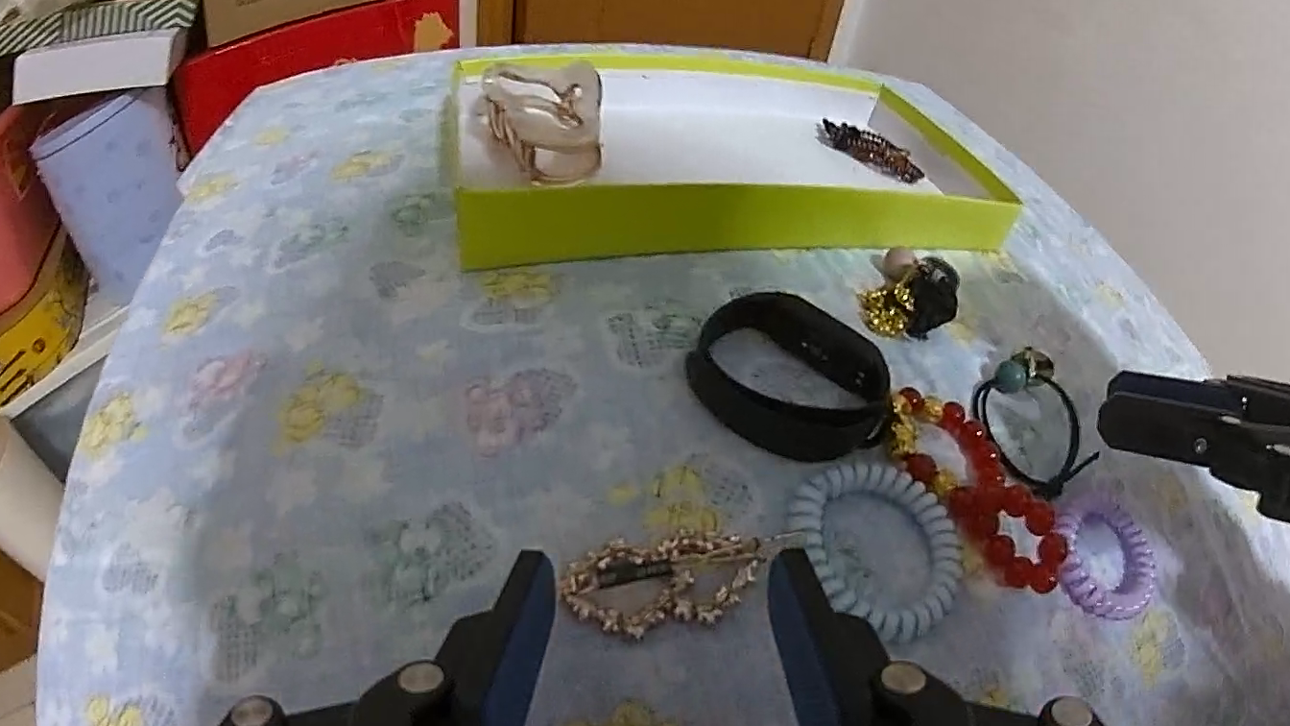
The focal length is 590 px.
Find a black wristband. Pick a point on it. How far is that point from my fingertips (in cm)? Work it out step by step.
Where the fingertips would meet: at (658, 564), depth ≈ 13.1 cm
Black wristband: at (792, 430), depth ≈ 16.4 cm
Forward = object depth − fingertip depth = 16.4 − 13.1 = 3.3 cm
Right of the fingertips ≈ 3.8 cm
Down from the fingertips ≈ -2.9 cm
Distance = √(forward² + right² + down²) = √(3.3² + 3.8² + (-2.9)²) = 5.8 cm
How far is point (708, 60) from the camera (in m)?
0.306
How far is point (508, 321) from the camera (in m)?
0.190
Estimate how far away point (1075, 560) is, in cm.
15.4
